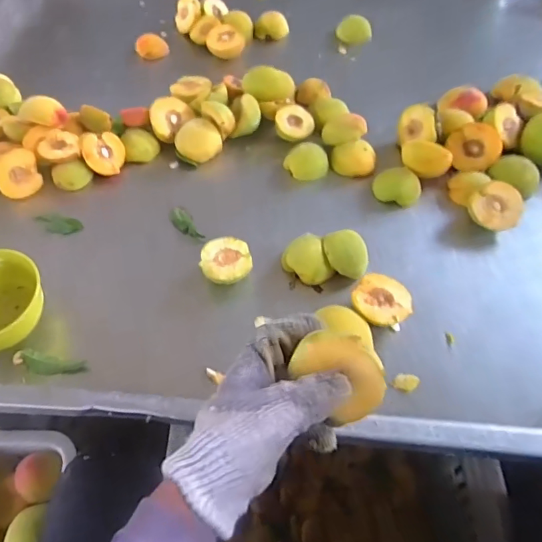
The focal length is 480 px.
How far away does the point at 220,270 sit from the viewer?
1.741 ft

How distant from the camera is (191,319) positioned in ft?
1.819

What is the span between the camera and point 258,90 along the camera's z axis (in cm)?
70.2

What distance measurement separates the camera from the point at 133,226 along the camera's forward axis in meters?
0.606

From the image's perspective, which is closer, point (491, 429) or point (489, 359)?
point (491, 429)

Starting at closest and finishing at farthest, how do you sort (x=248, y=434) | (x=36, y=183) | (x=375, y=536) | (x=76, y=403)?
(x=248, y=434) → (x=76, y=403) → (x=36, y=183) → (x=375, y=536)

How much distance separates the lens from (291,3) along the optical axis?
3.417 feet

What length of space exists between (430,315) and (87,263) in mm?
405

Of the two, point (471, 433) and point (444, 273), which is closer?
point (471, 433)

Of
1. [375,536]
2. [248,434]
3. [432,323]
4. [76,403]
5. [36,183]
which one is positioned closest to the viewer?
[248,434]

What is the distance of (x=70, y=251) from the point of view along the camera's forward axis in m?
0.582

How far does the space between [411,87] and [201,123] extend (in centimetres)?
72.8

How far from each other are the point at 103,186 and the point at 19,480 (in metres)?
0.381

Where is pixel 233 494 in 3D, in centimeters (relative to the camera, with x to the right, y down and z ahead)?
(-2.5, 13.6, 30.3)

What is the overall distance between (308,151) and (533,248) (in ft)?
0.961

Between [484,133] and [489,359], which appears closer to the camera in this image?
[489,359]

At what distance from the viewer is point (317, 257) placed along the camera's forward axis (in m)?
0.551

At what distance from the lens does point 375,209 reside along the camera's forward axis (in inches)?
25.38

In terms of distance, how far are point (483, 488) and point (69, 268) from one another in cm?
53.4

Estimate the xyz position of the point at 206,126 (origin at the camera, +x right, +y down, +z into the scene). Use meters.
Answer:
(-0.092, -0.204, 0.649)

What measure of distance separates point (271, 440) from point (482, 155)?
507 mm

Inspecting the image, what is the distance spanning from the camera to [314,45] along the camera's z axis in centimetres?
108.8

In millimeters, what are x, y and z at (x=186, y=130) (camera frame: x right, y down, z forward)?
(-120, -200, 650)
